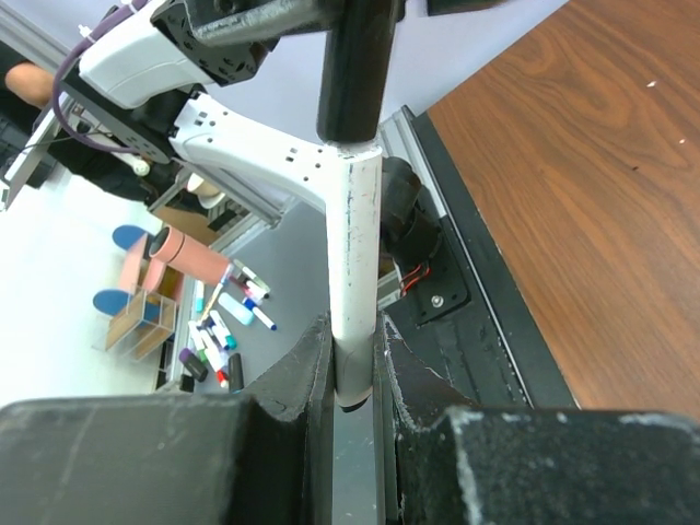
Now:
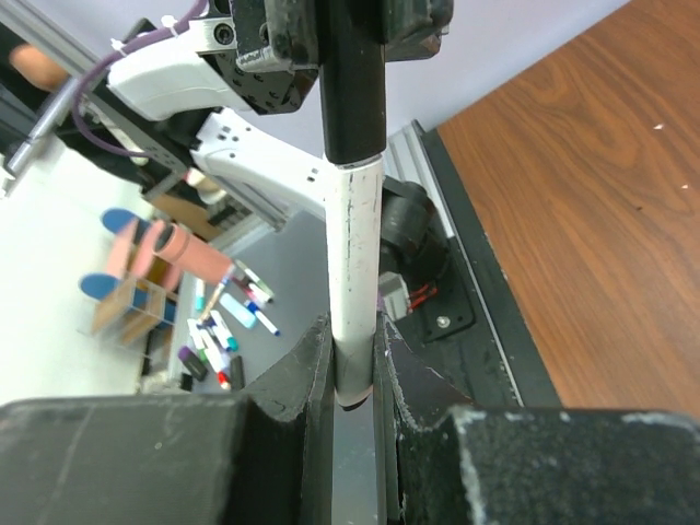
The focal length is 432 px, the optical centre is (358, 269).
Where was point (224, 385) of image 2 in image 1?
[223, 383]
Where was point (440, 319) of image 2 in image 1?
[434, 299]
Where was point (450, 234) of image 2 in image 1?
[442, 214]
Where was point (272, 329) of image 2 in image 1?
[269, 324]
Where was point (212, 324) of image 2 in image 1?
[211, 324]
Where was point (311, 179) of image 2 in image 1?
[290, 159]
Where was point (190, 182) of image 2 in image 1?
[190, 188]
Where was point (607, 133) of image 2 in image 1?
[598, 97]
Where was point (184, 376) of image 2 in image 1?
[184, 378]
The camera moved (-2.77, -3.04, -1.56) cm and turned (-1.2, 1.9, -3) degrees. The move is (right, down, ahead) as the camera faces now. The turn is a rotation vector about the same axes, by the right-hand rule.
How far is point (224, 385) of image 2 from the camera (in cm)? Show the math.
Match in image 1: (223, 383)
Lens distortion: small
With the camera's turn undone = (223, 383) rotated by (1.2, -1.9, 3) degrees = (202, 367)
Shift in x = 202 - 224 = -22 px
Pixels from centre = 202 - 358 = -156 px
Depth = (focal length × move right - pixels from centre × move ahead) / shift = (432 × (-2.77) - (-156) × (-1.56)) / (-22) = (-1196.64 - 243.36) / (-22) = -1440 / (-22) = 65.5 cm
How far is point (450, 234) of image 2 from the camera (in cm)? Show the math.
Match in image 1: (442, 214)
Lens distortion: small
With the camera's turn undone = (442, 214) rotated by (1.2, -1.9, 3) degrees = (430, 209)
Shift in y = 209 - 234 = -25 px
Pixels from centre = 209 - 269 = -60 px
Depth = (focal length × move down - pixels from centre × move ahead) / shift = (432 × (-3.04) - (-60) × (-1.56)) / (-25) = (-1313.28 - 93.6) / (-25) = -1406.88 / (-25) = 56.3 cm
